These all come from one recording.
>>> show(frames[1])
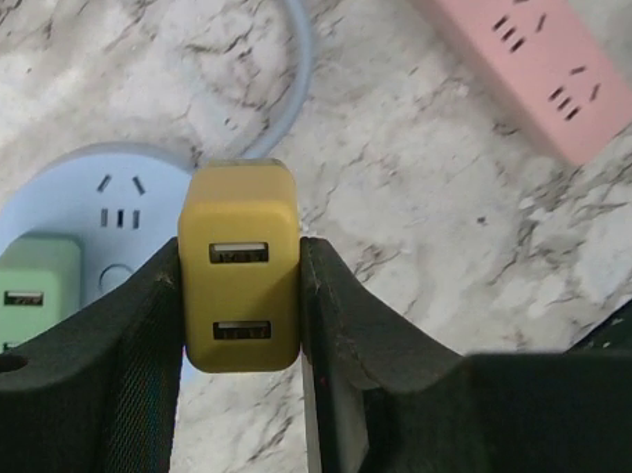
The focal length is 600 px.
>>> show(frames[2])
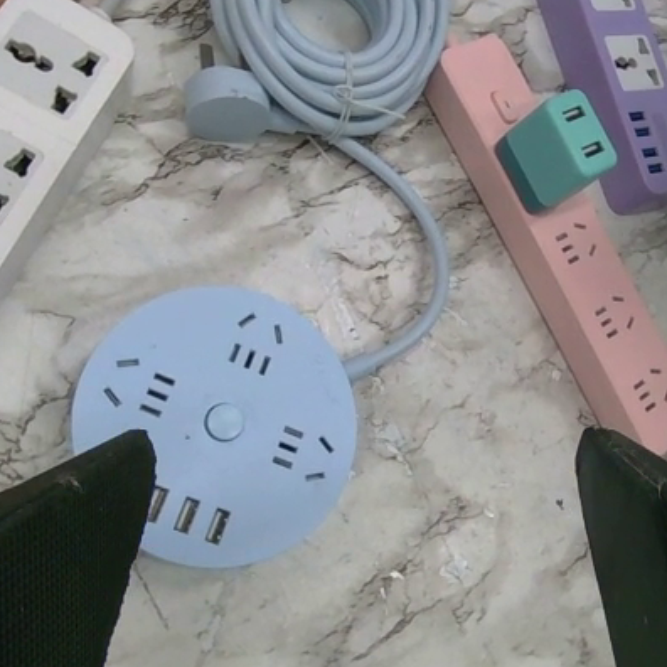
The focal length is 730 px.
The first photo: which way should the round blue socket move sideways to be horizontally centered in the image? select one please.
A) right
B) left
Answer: A)
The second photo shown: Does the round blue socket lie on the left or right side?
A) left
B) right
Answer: A)
